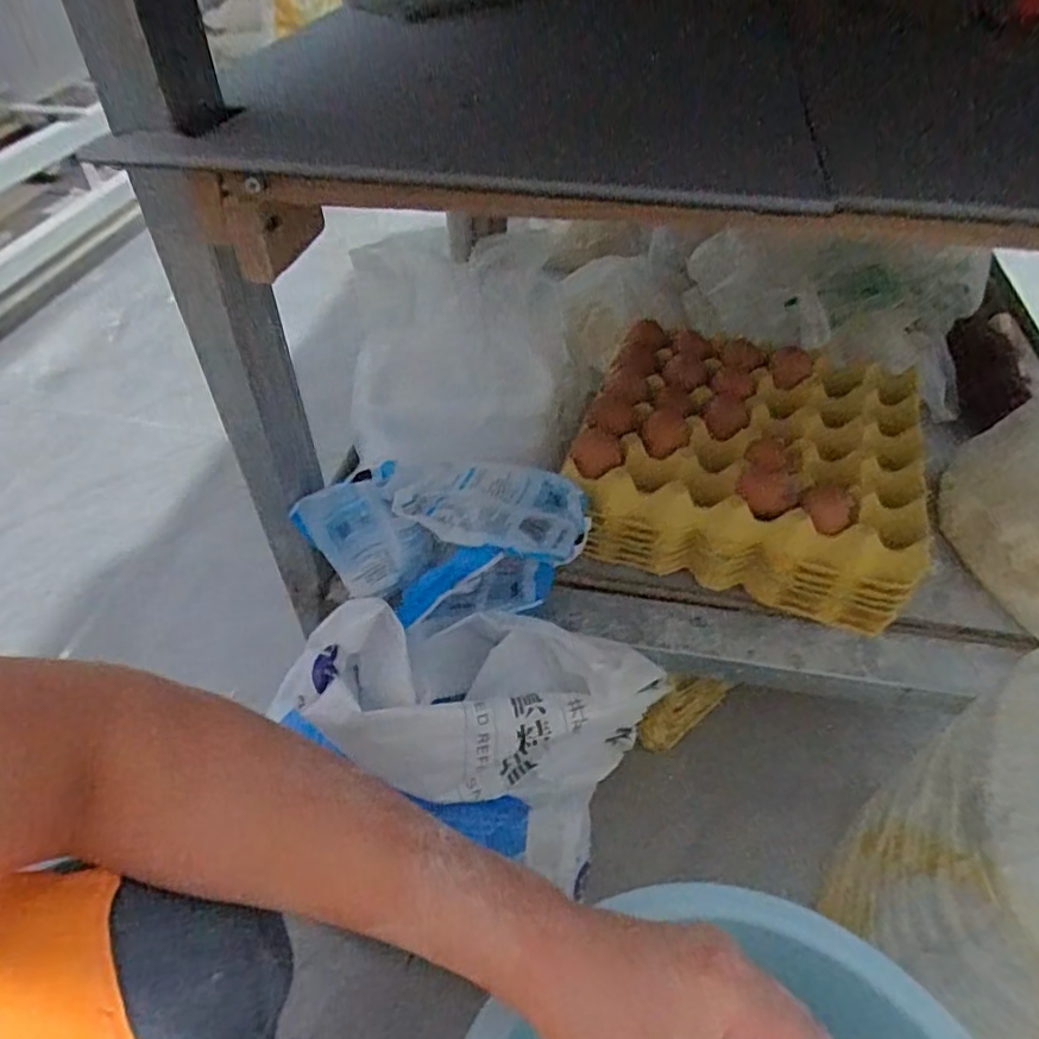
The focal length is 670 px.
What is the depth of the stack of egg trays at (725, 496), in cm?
65.0
